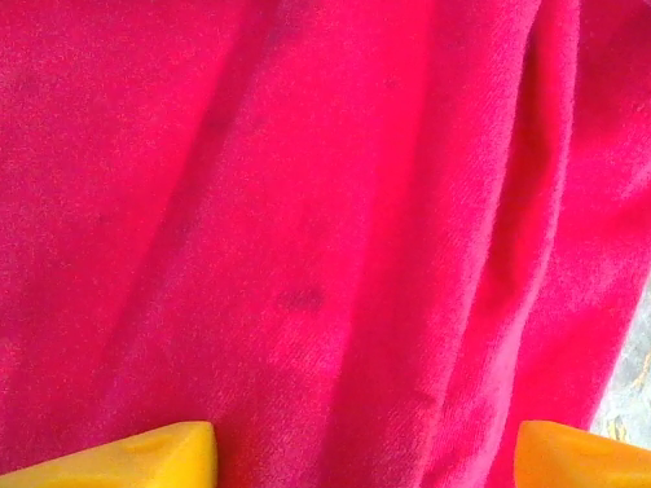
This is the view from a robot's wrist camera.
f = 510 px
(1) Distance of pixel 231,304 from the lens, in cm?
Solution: Its depth is about 9.7 cm.
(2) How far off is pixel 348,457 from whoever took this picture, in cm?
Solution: Somewhere near 8.8 cm.
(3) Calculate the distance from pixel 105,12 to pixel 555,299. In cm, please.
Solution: Close to 14.2 cm.
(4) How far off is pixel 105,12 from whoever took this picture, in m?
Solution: Looks like 0.131 m.
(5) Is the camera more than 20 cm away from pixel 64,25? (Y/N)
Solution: N
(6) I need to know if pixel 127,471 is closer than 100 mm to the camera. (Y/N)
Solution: Y
